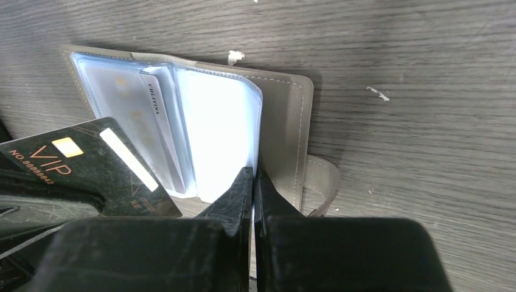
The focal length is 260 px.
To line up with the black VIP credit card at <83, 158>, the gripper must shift left.
